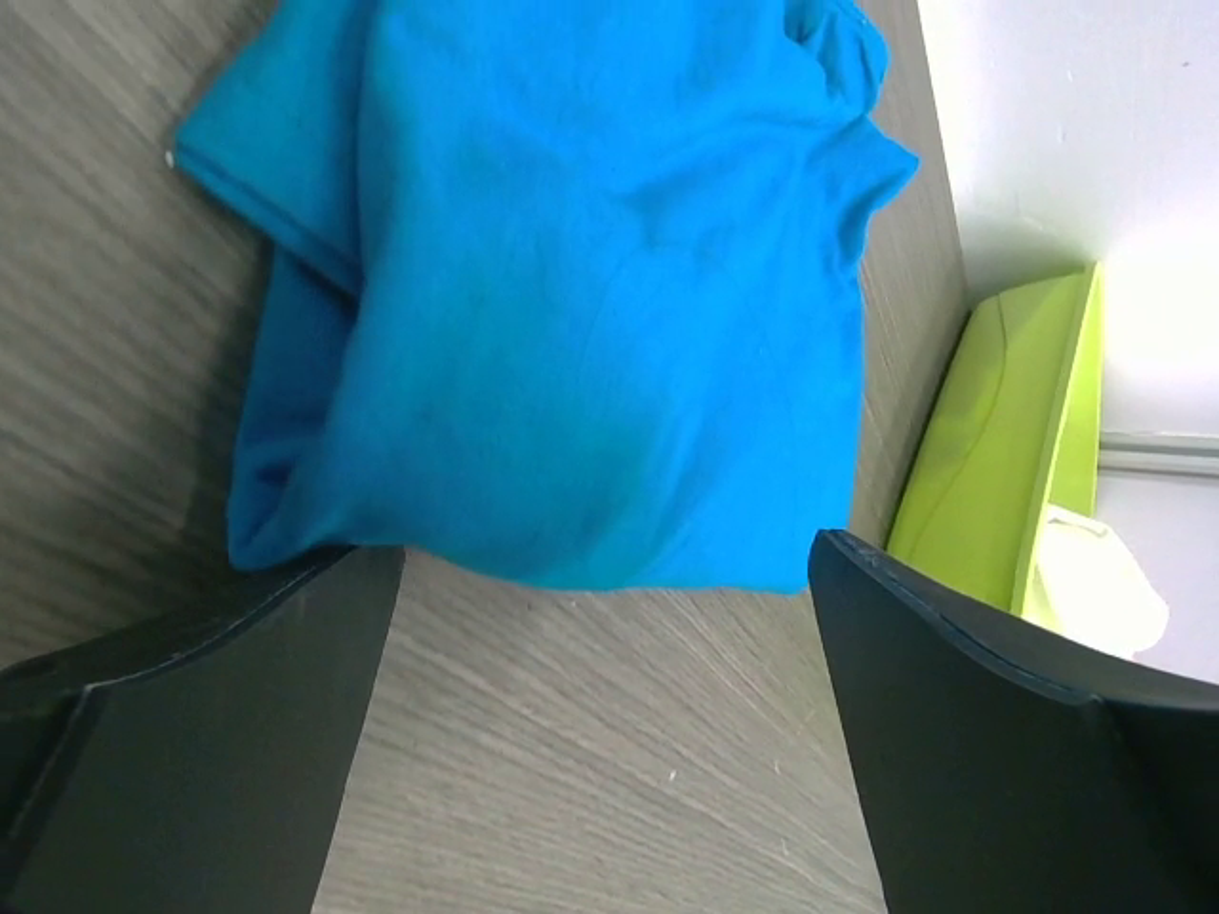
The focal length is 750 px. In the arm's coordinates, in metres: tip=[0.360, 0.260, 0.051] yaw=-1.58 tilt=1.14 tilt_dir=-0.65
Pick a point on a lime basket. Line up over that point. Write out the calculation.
Lime basket: at (981, 438)
Where the gripper would land: (578, 543)
Gap right in the picture ≈ 0.355 m
Gap up in the picture ≈ 0.011 m
Picture right, in the arm's axes = (cos(yaw), sin(yaw)) = (cos(-1.58), sin(-1.58)) = (-0.009, -1.000)
Picture up, in the arm's axes = (-sin(yaw), cos(yaw)) = (1.000, -0.009)
Move = gap right × picture right + gap up × picture up = 0.355 × (-0.009, -1.000) + 0.011 × (1.000, -0.009) = (0.008, -0.355) m
New position = tip + move = (0.360, 0.260) + (0.008, -0.355) = (0.368, -0.095) m
Distance to move = √(0.008² + (-0.355)²) = 0.355 m
Lined up to begin with (within 0.02 m)? 0.355 ≥ 0.02, so no
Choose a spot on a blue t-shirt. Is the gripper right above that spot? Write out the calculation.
Blue t-shirt: at (593, 288)
Where the gripper would land: (578, 543)
Gap right in the picture ≈ 0.000 m
Gap up in the picture ≈ 0.051 m
Picture right, in the arm's axes = (cos(yaw), sin(yaw)) = (cos(-1.58), sin(-1.58)) = (-0.009, -1.000)
Picture up, in the arm's axes = (-sin(yaw), cos(yaw)) = (1.000, -0.009)
Move = gap right × picture right + gap up × picture up = 0.000 × (-0.009, -1.000) + 0.051 × (1.000, -0.009) = (0.051, 0.000) m
New position = tip + move = (0.360, 0.260) + (0.051, 0.000) = (0.411, 0.260) m
Distance to move = √(0.051² + 0.000²) = 0.051 m
Lined up (within 0.02 m)? 0.051 ≥ 0.02, so no
